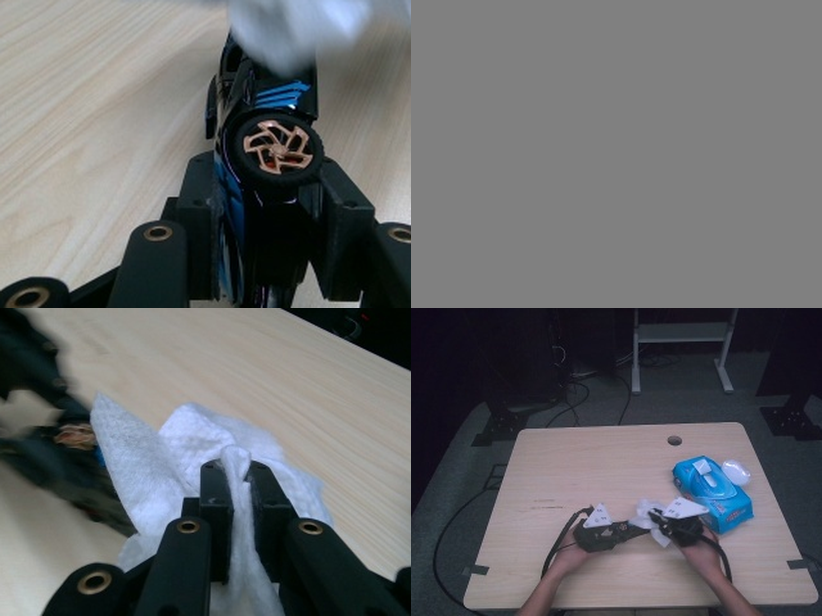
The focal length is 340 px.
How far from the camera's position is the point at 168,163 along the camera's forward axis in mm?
160

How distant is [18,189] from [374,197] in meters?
0.157

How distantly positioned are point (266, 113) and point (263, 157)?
1.2cm

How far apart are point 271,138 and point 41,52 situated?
7.42 inches

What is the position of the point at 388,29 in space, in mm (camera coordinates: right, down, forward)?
(123, -84, 219)

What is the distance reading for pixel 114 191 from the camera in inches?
6.00

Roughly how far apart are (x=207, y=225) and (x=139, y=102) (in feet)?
0.411

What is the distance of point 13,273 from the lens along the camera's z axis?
133 mm

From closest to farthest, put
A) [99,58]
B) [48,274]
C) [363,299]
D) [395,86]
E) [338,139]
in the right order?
[363,299] → [48,274] → [338,139] → [395,86] → [99,58]

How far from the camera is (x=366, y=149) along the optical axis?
16.0cm

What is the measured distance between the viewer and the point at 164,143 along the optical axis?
168 millimetres

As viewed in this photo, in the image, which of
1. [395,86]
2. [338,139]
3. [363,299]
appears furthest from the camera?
[395,86]

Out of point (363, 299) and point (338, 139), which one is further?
point (338, 139)

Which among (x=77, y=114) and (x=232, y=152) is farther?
(x=77, y=114)

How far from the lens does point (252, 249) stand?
79 mm

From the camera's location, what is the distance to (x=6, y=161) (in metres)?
0.165

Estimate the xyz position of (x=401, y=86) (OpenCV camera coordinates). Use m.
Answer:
(0.111, -0.038, 0.185)

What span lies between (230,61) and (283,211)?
0.169 feet

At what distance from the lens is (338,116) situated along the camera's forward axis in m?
0.174

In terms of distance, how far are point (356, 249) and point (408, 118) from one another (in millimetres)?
130

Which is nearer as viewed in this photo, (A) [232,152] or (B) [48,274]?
(A) [232,152]

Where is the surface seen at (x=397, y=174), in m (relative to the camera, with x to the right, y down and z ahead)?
(0.089, 0.009, 0.151)

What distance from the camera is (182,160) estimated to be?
0.161m
